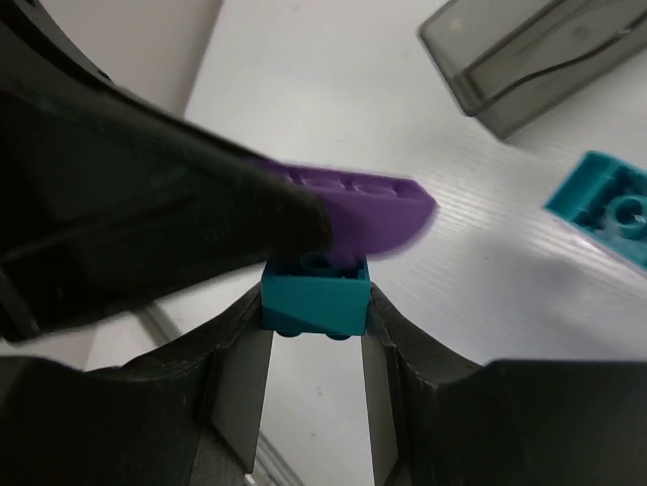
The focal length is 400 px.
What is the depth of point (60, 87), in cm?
8.8
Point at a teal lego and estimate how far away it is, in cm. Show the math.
Pixel: (308, 296)
Opposite edges: (261, 293), (369, 299)
Apparent size = sqrt((369 - 261)**2 + (299 - 293)**2) = 108 px
Real size ~ 3.2 cm
Depth = focal length * real size / apparent size = 400 * 3.2 / 108 = 11.9 cm
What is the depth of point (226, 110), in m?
0.500
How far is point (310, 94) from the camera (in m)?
0.411
